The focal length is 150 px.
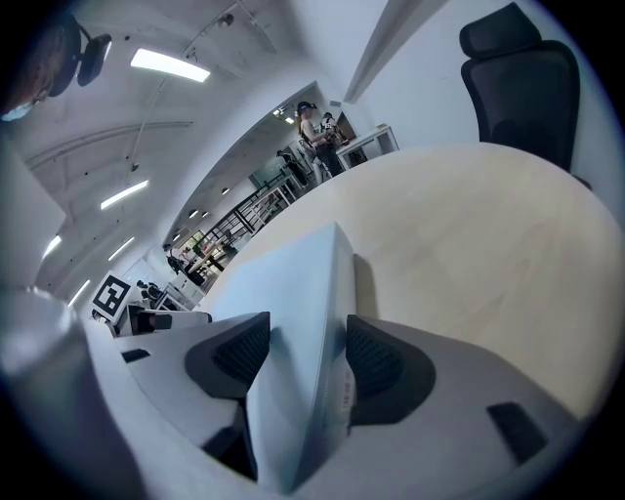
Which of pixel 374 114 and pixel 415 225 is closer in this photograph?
pixel 415 225

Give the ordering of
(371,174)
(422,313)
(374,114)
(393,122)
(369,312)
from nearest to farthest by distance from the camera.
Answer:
(422,313), (369,312), (371,174), (393,122), (374,114)

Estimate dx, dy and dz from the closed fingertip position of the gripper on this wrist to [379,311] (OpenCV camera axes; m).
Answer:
(0.081, 0.015, 0.029)

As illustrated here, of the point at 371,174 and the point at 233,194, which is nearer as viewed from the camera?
the point at 371,174

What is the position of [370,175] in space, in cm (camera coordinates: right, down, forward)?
(20.9, -23.3, 44.4)

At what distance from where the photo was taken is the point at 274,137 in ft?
14.017

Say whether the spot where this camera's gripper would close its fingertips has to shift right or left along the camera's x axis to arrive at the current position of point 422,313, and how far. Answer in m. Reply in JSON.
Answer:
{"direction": "right", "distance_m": 0.110}

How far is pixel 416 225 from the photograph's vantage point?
18.4 centimetres

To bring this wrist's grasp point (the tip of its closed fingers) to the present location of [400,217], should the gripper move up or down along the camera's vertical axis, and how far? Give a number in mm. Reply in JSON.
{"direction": "up", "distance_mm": 99}

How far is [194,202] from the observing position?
14.479 feet

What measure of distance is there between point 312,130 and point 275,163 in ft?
12.477

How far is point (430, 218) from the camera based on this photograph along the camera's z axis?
175 millimetres

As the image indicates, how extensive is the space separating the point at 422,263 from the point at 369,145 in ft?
10.906

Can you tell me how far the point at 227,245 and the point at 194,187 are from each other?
1944mm

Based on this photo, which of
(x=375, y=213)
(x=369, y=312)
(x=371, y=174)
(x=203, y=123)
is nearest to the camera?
(x=369, y=312)

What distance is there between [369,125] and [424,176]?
2723 millimetres

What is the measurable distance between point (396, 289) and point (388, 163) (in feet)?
1.576

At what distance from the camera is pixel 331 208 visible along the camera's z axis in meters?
0.419

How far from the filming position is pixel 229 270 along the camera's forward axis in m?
0.552

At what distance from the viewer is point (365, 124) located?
2.136m

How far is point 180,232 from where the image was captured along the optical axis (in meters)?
4.713

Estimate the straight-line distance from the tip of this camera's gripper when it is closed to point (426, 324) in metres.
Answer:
0.110

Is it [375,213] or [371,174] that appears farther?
[371,174]

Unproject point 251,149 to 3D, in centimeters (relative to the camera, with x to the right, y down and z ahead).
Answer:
(-186.8, -313.9, 419.5)

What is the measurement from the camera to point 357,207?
1.088ft

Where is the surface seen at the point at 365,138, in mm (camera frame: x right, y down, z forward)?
(745, -1382, 1589)

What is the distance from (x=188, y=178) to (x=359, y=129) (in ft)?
14.285
